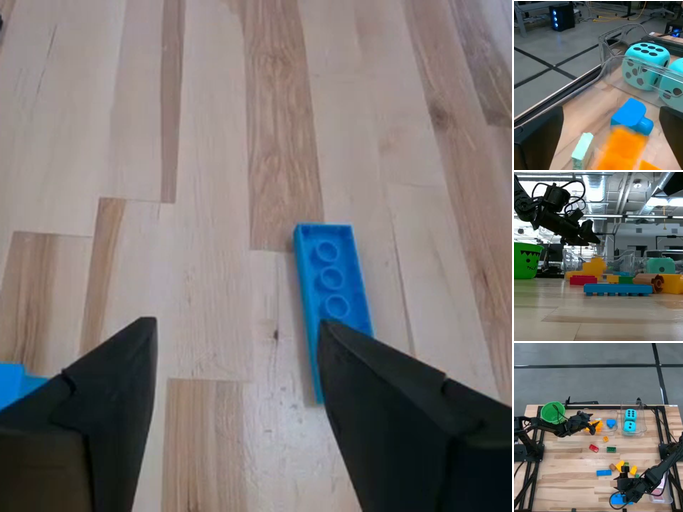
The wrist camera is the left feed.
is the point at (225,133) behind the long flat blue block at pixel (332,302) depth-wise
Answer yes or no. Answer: yes
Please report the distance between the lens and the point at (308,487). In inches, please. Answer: roughly 8.6 in
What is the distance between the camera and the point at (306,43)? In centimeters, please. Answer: roughly 35.3 cm
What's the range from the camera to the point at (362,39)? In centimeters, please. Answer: roughly 36.9 cm
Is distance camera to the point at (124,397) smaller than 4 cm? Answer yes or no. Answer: no
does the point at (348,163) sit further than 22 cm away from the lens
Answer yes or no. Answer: yes
